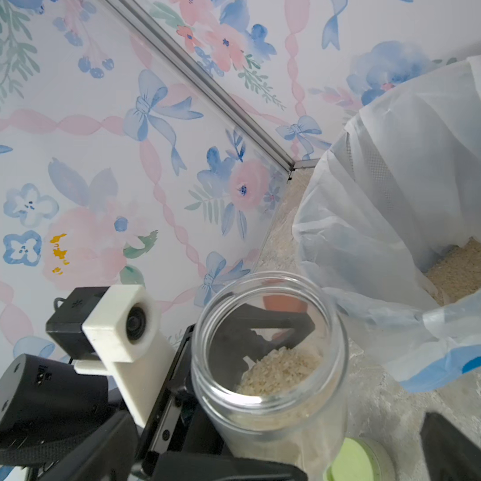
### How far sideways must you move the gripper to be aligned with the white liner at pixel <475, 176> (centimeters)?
Just about 21 centimeters to the right.

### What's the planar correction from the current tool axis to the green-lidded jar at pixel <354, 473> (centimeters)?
It's 9 centimeters to the right and 32 centimeters down in the gripper's frame.

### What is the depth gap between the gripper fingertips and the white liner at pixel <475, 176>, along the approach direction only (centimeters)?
The white liner at pixel <475, 176>: 27 centimeters.

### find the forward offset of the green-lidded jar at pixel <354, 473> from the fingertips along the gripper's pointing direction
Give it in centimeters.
About 17 centimeters.

